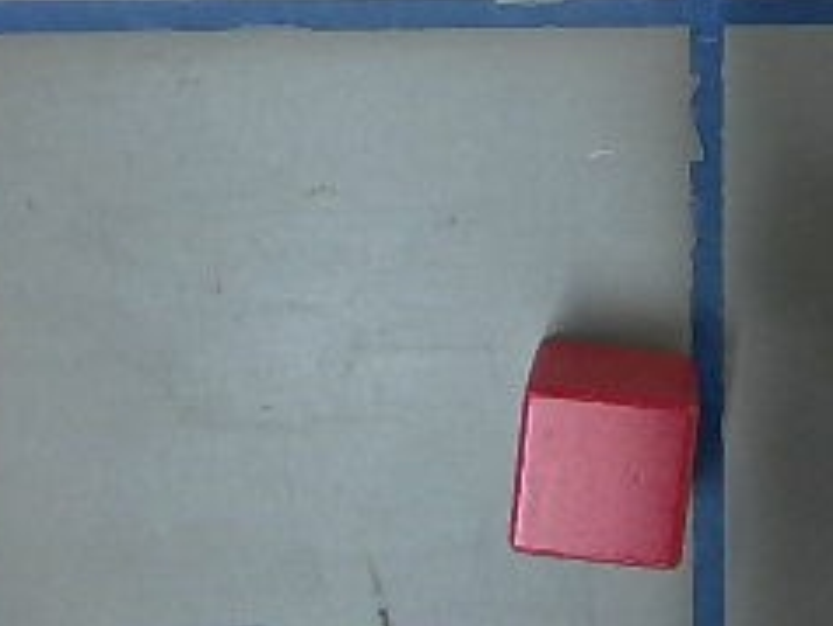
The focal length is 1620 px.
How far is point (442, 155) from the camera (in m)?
0.496
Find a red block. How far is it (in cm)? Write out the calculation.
Pixel: (607, 428)
Endpoints: (594, 557), (618, 349)
Size in the image = √((618 − 594)² + (557 − 349)²) = 209 px
Real size ≈ 6.1 cm
Distance from the camera = focal length × real size ÷ size in the image = 1620 × 6.1 ÷ 209 = 47.3 cm
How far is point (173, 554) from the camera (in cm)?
51.3
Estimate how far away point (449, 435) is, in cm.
50.7
